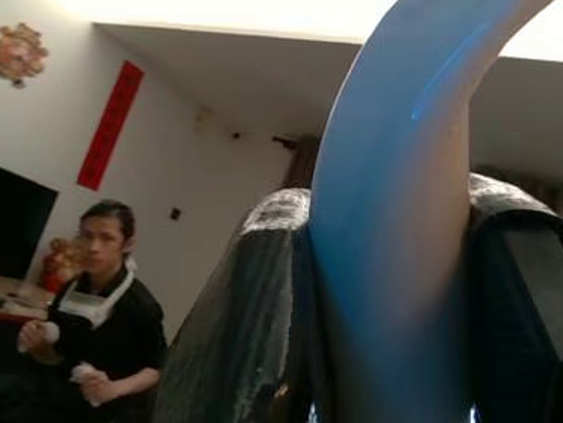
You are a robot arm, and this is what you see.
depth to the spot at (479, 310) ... 7.3 cm.
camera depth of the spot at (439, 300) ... 7.4 cm.
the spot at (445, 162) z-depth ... 7.0 cm.
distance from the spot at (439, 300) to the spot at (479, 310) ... 0.5 cm.
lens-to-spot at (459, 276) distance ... 7.4 cm.
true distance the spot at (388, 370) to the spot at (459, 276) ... 1.5 cm.
